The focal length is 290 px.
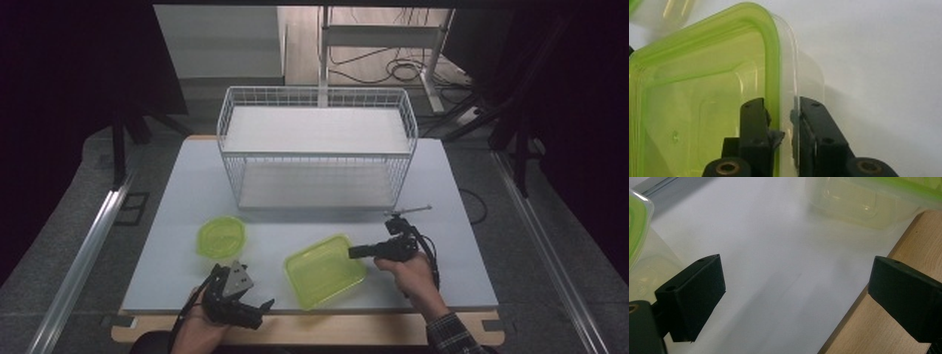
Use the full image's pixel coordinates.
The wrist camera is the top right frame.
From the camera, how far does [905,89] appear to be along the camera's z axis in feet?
0.453

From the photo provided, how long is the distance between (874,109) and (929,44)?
3.8 centimetres

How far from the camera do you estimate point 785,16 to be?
0.208m

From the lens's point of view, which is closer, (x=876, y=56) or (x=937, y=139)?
(x=937, y=139)

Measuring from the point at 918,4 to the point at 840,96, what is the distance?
5.7 cm

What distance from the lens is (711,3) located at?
0.940 ft

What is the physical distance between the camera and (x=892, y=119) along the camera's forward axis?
5.39 inches

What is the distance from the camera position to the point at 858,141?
0.471 feet

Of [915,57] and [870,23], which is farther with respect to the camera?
[870,23]

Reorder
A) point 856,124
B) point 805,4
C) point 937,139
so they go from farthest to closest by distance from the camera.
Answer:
point 805,4 → point 856,124 → point 937,139

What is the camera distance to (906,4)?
15.2cm

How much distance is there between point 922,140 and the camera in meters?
0.126

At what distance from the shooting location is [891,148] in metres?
0.133

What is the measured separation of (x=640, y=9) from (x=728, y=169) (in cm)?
25.5

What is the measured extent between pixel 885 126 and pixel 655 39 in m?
0.312

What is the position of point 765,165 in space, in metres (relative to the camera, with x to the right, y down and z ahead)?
(-0.006, 0.021, 0.078)

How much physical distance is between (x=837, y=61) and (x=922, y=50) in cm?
4.4

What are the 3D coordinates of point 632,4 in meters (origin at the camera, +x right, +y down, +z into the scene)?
(-0.147, -0.080, 0.264)

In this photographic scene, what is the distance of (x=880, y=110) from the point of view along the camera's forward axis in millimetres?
142

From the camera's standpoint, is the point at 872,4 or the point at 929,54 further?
the point at 872,4

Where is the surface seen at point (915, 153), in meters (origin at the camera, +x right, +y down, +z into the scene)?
(0.054, 0.028, 0.126)

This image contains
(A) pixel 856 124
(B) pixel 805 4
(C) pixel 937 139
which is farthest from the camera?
(B) pixel 805 4
